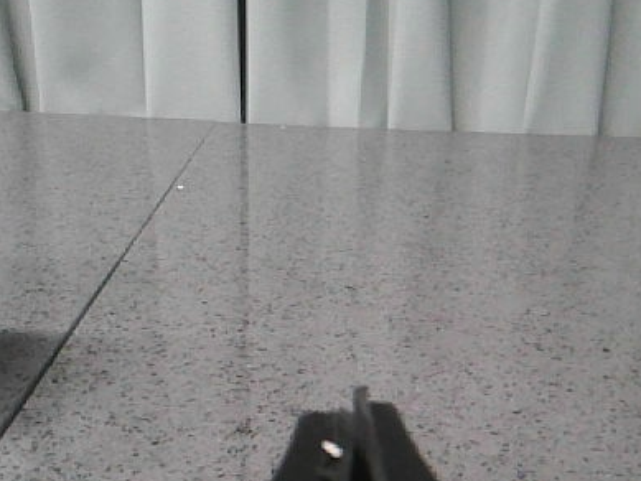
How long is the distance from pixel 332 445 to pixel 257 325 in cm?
27.4

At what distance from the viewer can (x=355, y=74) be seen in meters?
0.729

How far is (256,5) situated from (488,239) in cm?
34.6

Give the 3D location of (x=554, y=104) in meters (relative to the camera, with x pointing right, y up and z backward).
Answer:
(0.211, 0.123, -0.732)

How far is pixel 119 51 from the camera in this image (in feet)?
2.468

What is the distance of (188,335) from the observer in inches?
14.18

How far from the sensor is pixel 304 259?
0.447 meters

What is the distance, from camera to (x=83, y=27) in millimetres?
741

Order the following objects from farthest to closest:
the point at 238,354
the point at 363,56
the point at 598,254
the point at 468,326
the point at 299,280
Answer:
the point at 363,56 → the point at 598,254 → the point at 299,280 → the point at 468,326 → the point at 238,354

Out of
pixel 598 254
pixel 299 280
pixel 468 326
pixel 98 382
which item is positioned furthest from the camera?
pixel 598 254

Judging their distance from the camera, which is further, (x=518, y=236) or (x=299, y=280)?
(x=518, y=236)

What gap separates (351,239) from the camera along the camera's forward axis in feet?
1.575

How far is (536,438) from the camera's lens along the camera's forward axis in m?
0.294

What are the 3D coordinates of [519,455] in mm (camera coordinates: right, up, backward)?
(70, -76, -284)

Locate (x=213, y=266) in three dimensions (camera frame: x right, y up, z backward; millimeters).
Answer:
(-57, -14, -435)

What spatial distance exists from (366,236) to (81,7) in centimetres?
40.4

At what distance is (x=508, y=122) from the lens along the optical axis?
744 millimetres

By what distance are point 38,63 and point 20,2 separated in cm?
5.3

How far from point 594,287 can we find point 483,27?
1.198ft

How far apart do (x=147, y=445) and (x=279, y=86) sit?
0.504 metres

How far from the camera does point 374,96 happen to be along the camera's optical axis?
74.0 centimetres

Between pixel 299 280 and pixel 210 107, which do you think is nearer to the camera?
pixel 299 280

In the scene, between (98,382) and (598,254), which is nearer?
(98,382)
